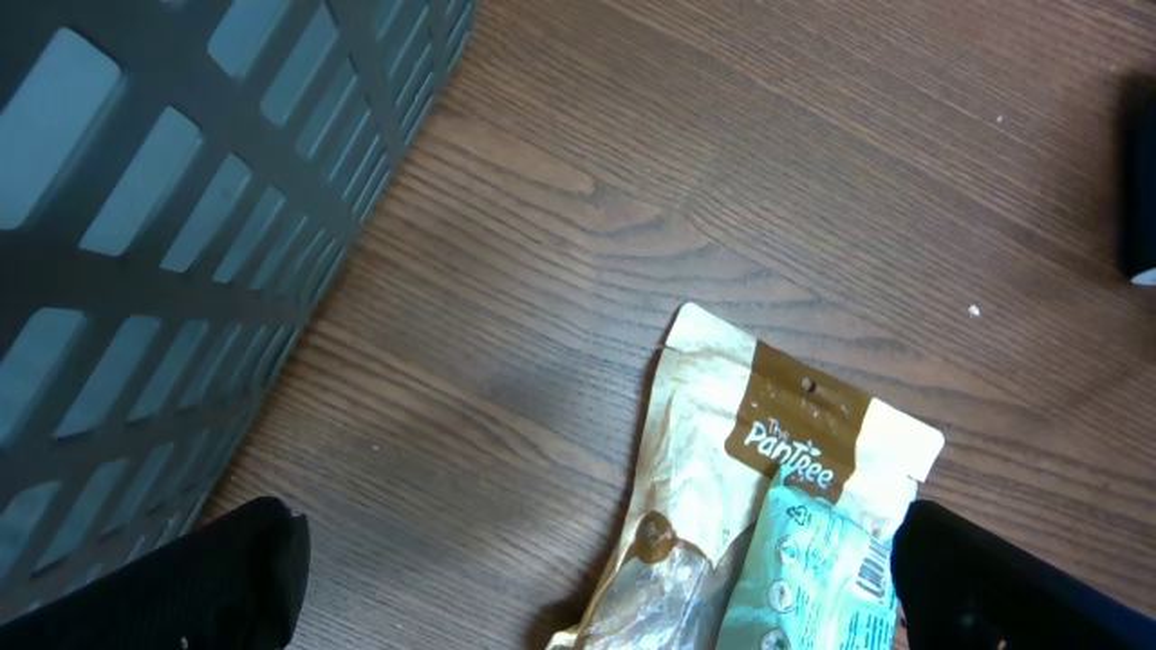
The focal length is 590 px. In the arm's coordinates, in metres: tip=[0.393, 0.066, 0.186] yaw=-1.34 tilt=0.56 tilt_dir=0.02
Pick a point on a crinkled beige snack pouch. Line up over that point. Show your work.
Crinkled beige snack pouch: pixel (748, 414)
Spot straight below the gripper: (525, 430)
Offset right in the image ~ 0.105 m
Offset up in the image ~ 0.009 m
Image right, in the arm's axes = (cos(yaw), sin(yaw)) = (cos(-1.34), sin(-1.34)) = (0.229, -0.973)
Image up, in the arm's axes = (-sin(yaw), cos(yaw)) = (0.973, 0.229)
Move = offset right * image right + offset up * image up = 0.105 * (0.229, -0.973) + 0.009 * (0.973, 0.229) = (0.033, -0.100) m
Target = tip + move = (0.393, 0.066) + (0.033, -0.100) = (0.426, -0.034) m
Distance to move = sqrt(0.033**2 + (-0.100)**2) = 0.105 m
Already lined up (within 0.02 m)? 0.105 >= 0.02, so no
